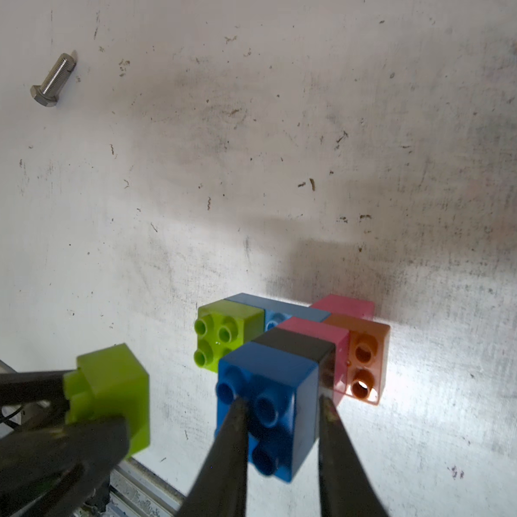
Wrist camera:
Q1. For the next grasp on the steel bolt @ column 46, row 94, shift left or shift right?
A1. Left.

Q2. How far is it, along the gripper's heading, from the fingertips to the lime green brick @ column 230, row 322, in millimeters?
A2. 67 mm.

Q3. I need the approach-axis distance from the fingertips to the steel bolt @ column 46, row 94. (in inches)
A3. 12.5 in.

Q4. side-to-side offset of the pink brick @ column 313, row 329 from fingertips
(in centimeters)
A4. Right: 1.3 cm.

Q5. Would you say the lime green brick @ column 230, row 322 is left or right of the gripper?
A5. Left.

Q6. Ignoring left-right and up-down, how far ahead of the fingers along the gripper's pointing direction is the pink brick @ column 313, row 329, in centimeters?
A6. 4.7 cm.

